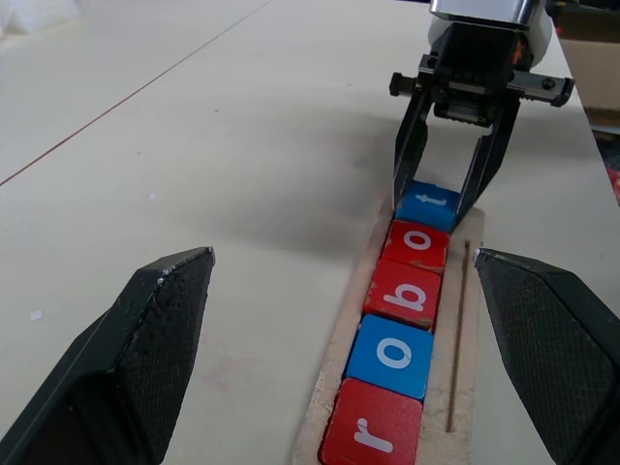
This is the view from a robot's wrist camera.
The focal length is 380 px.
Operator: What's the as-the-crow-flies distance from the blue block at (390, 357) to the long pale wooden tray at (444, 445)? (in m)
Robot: about 0.035m
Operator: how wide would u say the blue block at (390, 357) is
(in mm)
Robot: about 31mm
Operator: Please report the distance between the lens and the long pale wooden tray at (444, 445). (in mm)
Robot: about 135mm
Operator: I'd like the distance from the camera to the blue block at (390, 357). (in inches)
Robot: about 6.1in
